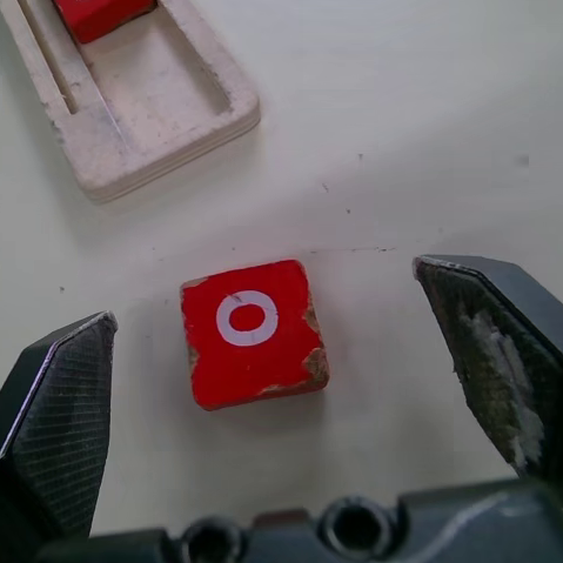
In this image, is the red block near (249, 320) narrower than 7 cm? yes
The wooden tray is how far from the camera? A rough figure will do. The camera is 15 cm from the wooden tray.
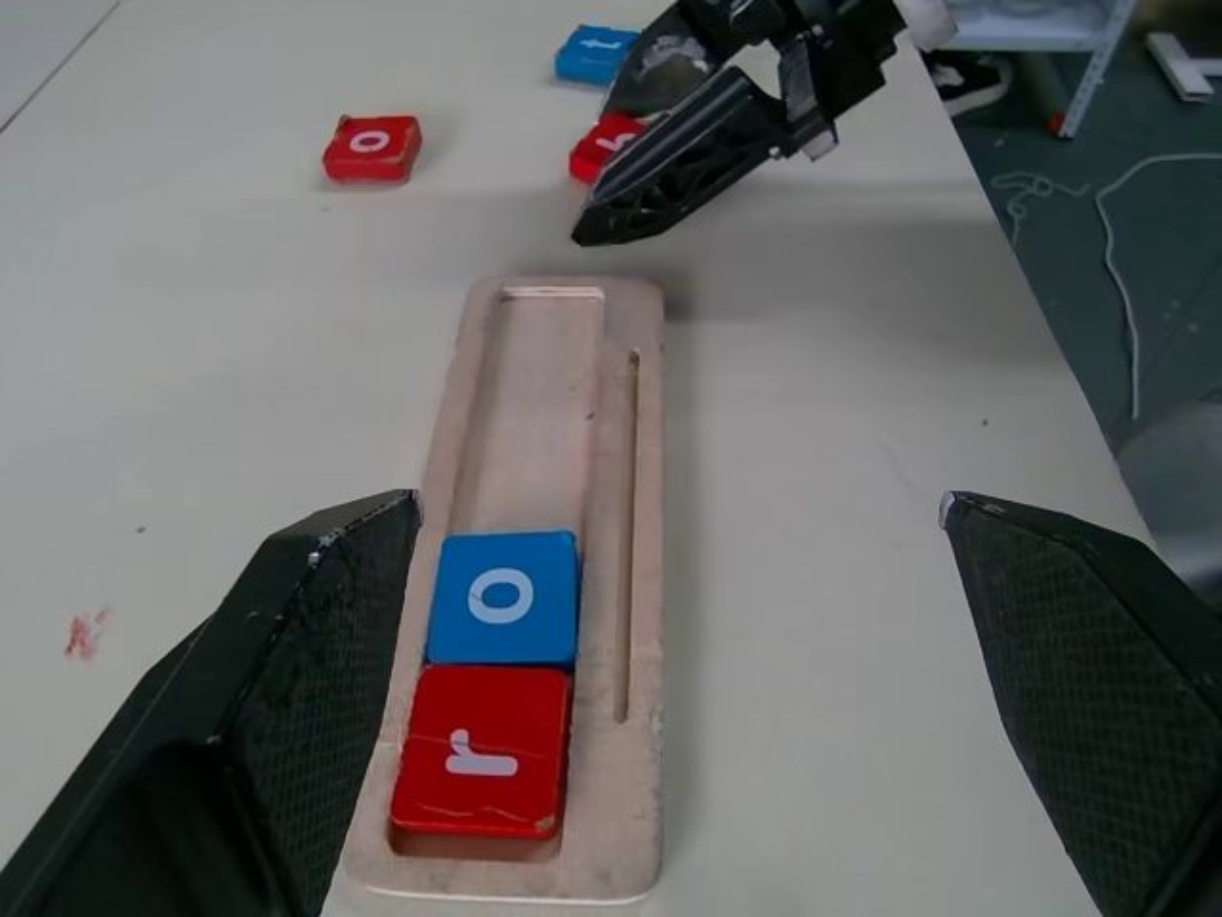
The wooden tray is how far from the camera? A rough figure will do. The camera is 20 cm from the wooden tray.
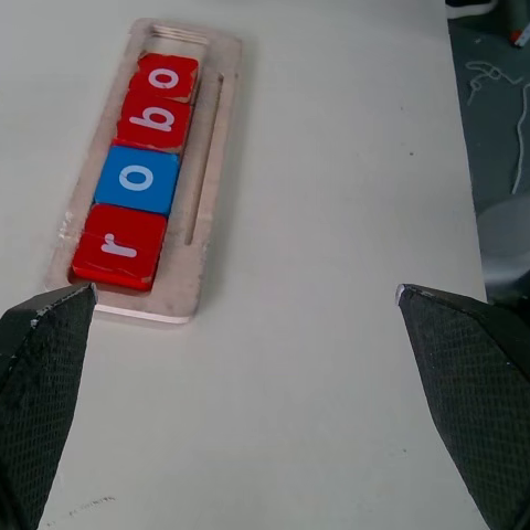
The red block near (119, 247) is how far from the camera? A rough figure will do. The camera is 17 cm from the red block near (119, 247).
